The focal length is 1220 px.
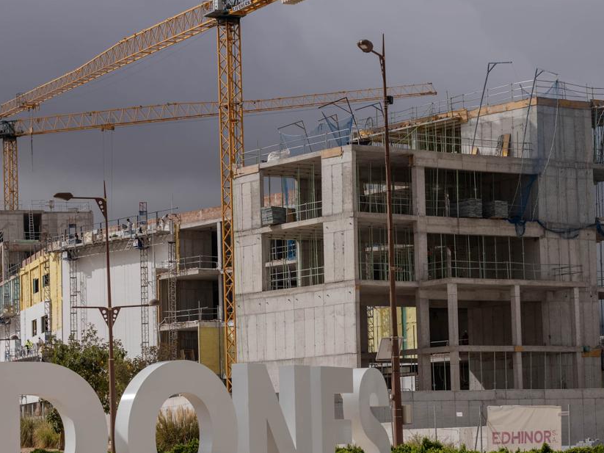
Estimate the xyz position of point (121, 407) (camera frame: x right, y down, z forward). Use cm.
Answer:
(-325, 326, 2206)

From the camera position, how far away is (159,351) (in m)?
74.3

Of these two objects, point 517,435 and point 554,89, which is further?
point 554,89

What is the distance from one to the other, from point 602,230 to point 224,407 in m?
50.0

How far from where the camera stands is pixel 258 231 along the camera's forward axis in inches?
2691

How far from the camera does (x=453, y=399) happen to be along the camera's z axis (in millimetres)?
56701

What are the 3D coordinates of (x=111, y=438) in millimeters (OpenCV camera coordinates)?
(-7591, 8439, 48731)

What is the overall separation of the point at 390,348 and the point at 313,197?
95.7 ft

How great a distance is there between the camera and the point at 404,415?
33.3m

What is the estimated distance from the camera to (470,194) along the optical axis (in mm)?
69830

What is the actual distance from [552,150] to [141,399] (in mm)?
48942

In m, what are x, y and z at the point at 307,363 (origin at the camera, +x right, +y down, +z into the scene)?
(0.27, 7.16, 64.10)

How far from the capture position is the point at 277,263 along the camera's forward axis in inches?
2968

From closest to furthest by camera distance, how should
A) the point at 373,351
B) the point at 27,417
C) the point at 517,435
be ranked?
the point at 517,435 < the point at 27,417 < the point at 373,351

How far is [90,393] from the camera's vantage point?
22.3m

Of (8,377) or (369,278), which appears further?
(369,278)

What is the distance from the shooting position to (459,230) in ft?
218

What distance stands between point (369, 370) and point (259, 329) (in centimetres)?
4241

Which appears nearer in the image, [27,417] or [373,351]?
[27,417]

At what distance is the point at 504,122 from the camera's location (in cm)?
6929

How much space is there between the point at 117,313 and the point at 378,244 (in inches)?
1149

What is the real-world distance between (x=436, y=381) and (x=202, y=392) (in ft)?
172

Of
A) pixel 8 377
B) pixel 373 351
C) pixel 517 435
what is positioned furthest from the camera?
pixel 373 351
